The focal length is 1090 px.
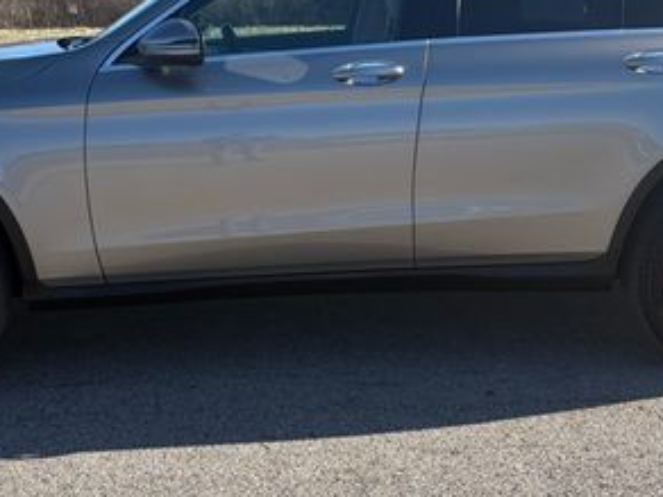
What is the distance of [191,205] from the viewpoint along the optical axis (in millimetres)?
4169

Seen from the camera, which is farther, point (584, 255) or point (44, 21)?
point (44, 21)

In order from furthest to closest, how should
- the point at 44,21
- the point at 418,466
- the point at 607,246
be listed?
the point at 44,21 > the point at 607,246 > the point at 418,466

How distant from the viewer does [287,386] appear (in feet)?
14.5

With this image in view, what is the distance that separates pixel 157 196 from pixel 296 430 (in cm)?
102

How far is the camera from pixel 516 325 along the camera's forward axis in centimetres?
514

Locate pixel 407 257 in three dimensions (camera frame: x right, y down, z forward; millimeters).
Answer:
(302, 33, 4349)

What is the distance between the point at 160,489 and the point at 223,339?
1.47 m

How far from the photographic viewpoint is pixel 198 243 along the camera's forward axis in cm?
422

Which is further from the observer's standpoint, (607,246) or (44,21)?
(44,21)

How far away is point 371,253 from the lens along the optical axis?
432 cm

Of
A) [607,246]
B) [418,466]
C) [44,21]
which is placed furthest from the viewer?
[44,21]

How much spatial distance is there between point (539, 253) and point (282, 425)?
1.24 m

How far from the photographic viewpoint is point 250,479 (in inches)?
143

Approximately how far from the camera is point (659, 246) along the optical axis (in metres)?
4.35

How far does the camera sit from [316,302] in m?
5.53

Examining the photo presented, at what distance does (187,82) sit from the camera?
4.10 m

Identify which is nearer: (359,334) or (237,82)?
(237,82)

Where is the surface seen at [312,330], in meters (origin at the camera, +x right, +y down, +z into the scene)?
(-0.09, 0.38, 5.11)

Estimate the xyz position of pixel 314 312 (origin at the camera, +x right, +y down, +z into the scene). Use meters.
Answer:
(-0.08, 0.31, 5.38)

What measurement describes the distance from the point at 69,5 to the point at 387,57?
4091 cm

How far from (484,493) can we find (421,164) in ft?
4.26

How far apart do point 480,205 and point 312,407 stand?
102 centimetres
